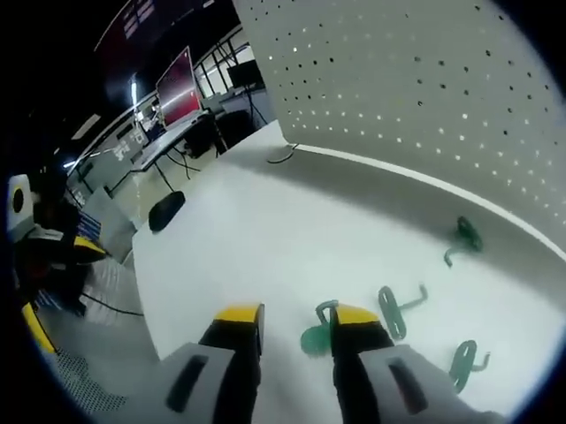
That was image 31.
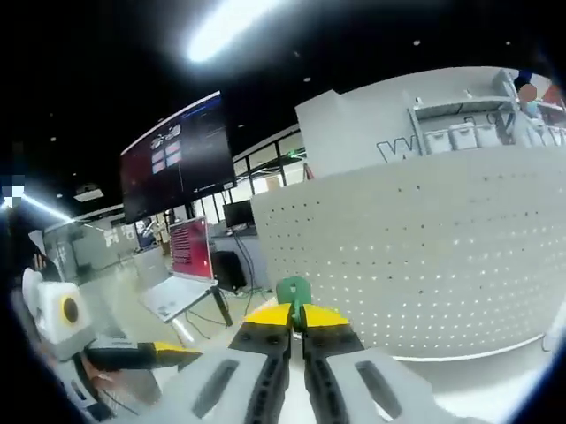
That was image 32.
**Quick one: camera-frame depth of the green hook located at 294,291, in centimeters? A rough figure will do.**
12

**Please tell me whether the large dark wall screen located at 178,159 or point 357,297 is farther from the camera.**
large dark wall screen located at 178,159

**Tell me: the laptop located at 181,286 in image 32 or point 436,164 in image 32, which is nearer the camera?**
point 436,164 in image 32

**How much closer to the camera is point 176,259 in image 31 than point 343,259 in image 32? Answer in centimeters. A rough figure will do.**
6

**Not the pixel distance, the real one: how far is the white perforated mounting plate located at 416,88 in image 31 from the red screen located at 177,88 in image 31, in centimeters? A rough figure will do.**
68

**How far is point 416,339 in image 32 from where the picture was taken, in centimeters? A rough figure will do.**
23

